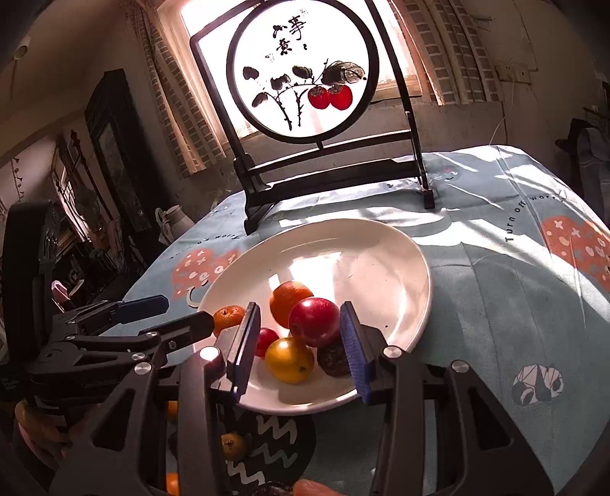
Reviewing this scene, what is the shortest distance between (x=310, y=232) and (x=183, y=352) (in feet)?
0.779

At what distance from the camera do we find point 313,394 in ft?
0.515

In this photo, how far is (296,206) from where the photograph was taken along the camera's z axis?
0.481 metres

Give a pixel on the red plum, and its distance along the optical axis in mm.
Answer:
[314, 321], 158 mm

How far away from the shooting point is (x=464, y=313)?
165 mm

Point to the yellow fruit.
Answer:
(289, 359)

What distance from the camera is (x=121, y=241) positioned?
1506mm

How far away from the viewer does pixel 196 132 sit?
1.016m

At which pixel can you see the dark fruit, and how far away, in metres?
(330,359), 0.160 metres

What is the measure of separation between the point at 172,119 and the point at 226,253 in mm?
956

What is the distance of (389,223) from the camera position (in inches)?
12.70

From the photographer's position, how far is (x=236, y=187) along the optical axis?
44.41 inches

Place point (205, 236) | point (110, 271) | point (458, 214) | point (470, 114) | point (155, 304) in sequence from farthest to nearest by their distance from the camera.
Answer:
point (110, 271) > point (470, 114) > point (205, 236) > point (458, 214) > point (155, 304)

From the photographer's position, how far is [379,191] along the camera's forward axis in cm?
42.6

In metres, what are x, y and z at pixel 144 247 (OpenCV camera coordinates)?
(-1.289, -0.015, 1.610)

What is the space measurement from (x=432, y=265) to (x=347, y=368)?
15.1 cm

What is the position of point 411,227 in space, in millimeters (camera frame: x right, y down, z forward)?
(152, -29, 299)

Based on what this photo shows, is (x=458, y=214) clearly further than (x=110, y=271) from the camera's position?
No

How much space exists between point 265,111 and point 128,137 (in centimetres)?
136.9

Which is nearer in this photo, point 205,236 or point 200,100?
point 205,236
